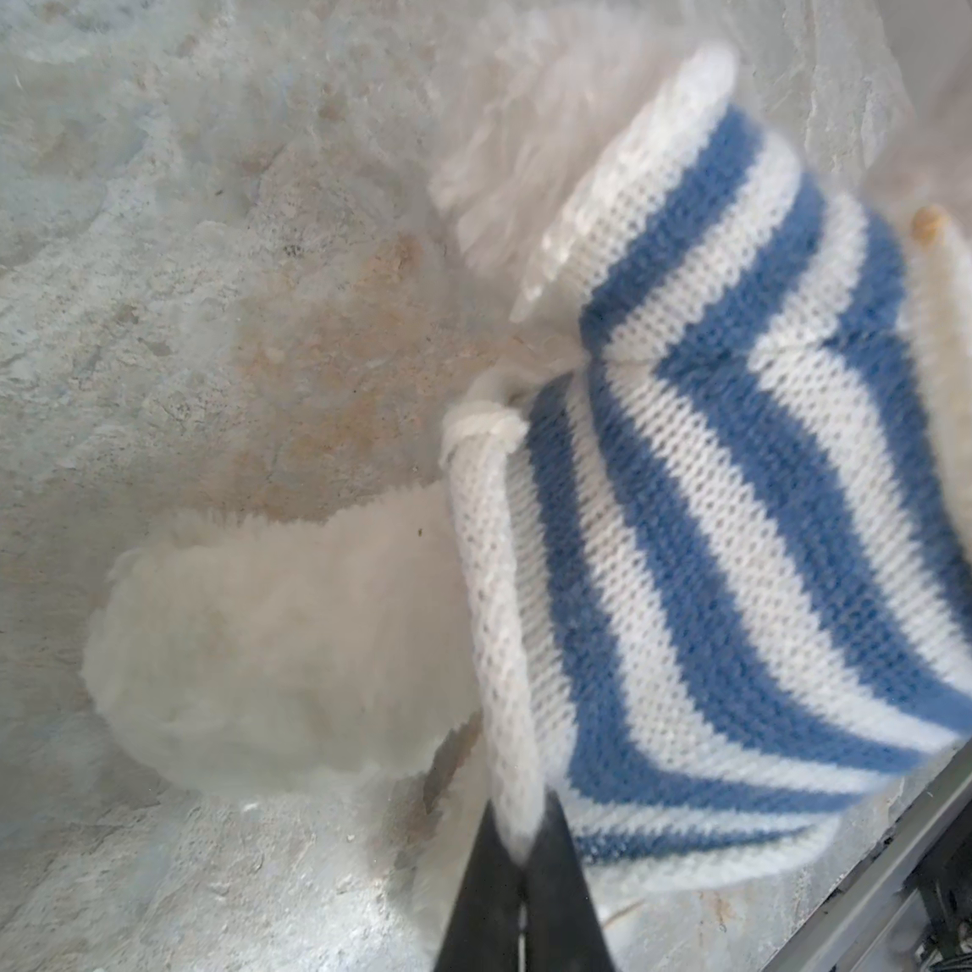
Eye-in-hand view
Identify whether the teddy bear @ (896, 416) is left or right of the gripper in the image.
Right.
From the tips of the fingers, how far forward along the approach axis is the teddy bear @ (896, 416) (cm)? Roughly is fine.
Roughly 1 centimeter.
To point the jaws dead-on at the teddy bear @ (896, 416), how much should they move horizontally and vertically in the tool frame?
Go 2.0 inches to the right and 2.5 inches up.
